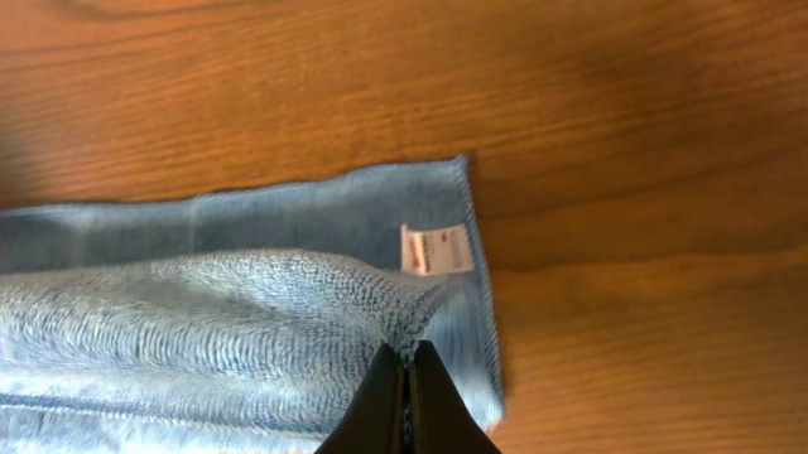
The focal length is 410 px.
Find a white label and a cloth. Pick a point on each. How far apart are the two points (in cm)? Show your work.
White label: at (436, 250), depth ≈ 18.8 cm
Cloth: at (203, 310), depth ≈ 18.9 cm
Difference in the image plane ≈ 11.1 cm
Depth difference = 18.9 - 18.8 = 0.1 cm
Straight-line distance = √(difference in the image plane² + depth difference²) = √(11.1² + 0.1²) = 11.1 cm
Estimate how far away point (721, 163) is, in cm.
17.5
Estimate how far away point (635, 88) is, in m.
0.19
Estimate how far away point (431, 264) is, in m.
0.19
